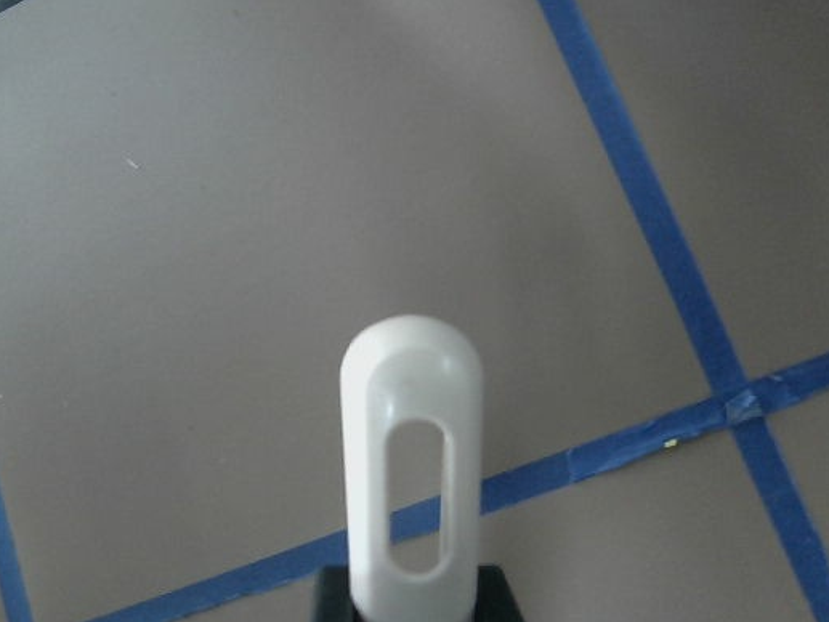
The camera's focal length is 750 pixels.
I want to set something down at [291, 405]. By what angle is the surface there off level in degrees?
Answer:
Roughly 0°.
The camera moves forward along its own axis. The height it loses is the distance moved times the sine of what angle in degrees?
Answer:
Roughly 75°.
